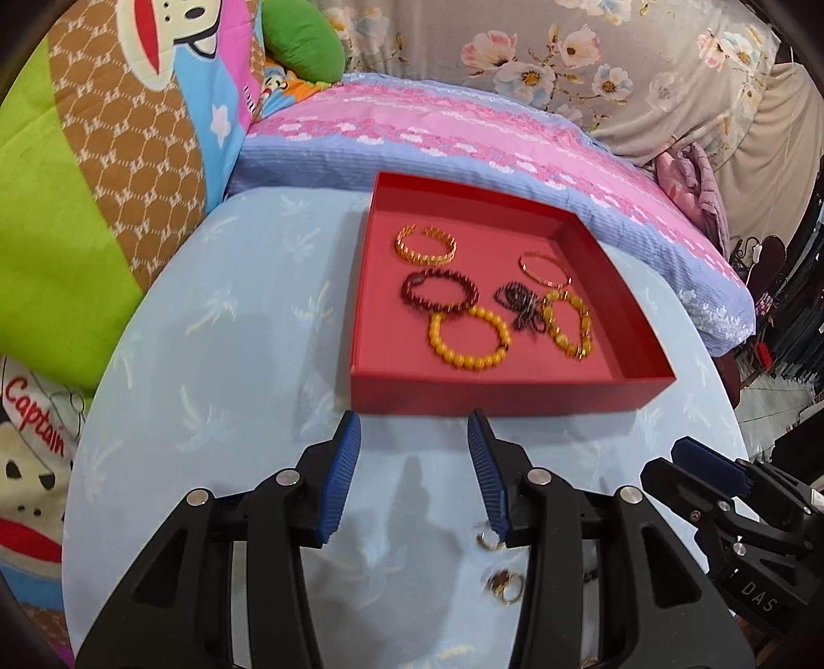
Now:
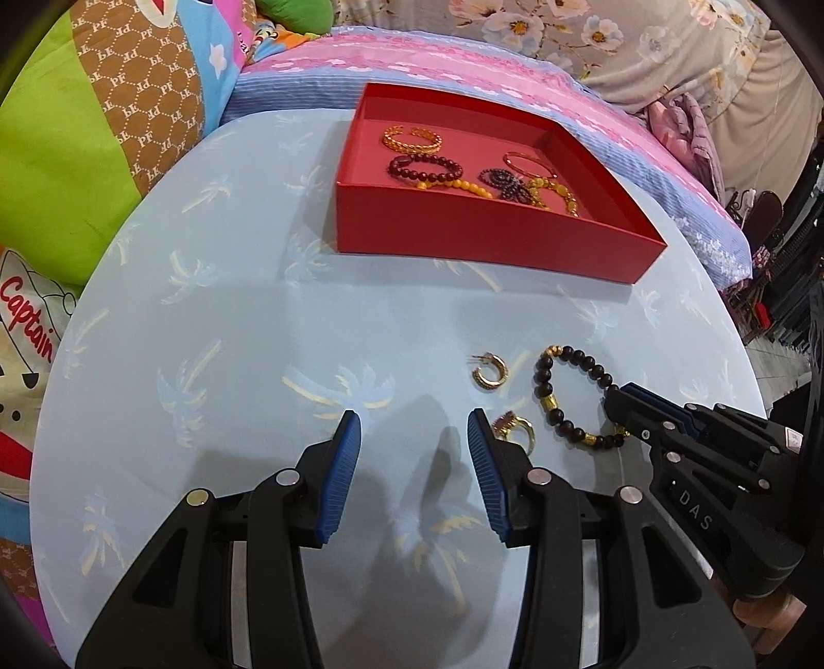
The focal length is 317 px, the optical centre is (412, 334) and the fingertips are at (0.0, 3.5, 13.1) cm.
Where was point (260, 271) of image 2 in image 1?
[274, 429]
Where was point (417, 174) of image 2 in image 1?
[432, 305]
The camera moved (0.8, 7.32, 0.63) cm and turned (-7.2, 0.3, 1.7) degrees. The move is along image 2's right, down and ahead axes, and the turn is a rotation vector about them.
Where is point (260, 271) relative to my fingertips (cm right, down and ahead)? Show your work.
Same point in image 1: (274, 429)
Lens distortion: too large to triangulate
Estimated depth ~ 16.6 cm
Right of the camera ~ -8.8 cm
Down from the camera ~ -3.6 cm
From the fingertips = (right, down, depth) - fingertips = (-8.8, -3.6, 16.6) - (0.0, 3.5, 13.1) = (-8.8, -7.1, 3.5) cm
Between the fingers? no
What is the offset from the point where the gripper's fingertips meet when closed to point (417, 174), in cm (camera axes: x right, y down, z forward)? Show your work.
Same point in image 1: (432, 305)
Lens distortion: too large to triangulate
Estimated depth ~ 22.5 cm
Right of the camera ~ 0.4 cm
Down from the camera ~ -12.5 cm
From the fingertips = (right, down, depth) - fingertips = (0.4, -12.5, 22.5) - (0.0, 3.5, 13.1) = (0.4, -16.0, 9.4) cm
Between the fingers? no
